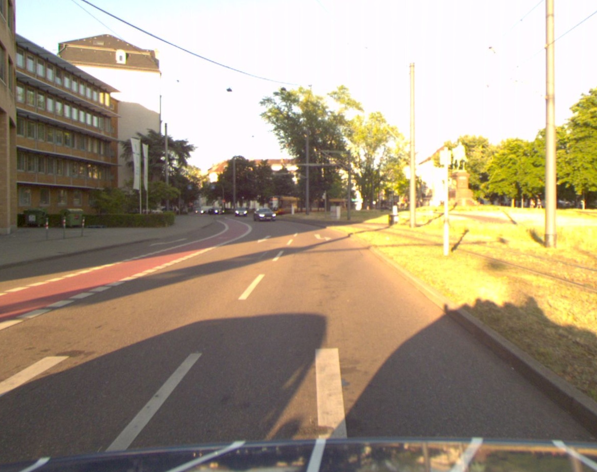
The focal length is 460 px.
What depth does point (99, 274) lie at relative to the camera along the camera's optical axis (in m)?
12.9

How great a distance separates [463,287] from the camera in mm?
8697

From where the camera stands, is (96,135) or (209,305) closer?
(209,305)

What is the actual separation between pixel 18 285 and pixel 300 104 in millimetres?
60124

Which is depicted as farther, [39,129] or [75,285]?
[39,129]

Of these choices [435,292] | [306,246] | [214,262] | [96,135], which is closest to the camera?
[435,292]

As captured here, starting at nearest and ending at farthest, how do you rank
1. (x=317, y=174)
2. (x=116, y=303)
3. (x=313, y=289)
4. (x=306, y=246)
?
(x=116, y=303) < (x=313, y=289) < (x=306, y=246) < (x=317, y=174)

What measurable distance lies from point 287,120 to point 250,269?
204ft

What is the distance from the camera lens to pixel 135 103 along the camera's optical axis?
63.1m

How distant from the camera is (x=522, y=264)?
12.4 m

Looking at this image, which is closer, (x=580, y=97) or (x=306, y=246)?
(x=306, y=246)

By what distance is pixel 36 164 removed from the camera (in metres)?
44.3

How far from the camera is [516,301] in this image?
741cm

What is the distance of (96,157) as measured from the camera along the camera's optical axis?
5513 centimetres

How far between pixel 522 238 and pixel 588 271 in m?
10.3

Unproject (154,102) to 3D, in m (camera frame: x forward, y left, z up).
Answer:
(63.84, 19.56, 18.49)

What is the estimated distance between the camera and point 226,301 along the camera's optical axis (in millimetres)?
8646

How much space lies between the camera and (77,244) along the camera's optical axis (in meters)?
21.3

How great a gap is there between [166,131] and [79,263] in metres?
41.2

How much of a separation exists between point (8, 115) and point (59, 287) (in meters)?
20.3

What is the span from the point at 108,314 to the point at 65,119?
4768cm

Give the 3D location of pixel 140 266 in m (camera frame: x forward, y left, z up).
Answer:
(14.69, 4.84, -0.89)

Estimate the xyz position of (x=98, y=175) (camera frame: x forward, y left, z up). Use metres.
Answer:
(56.20, 23.67, 7.40)
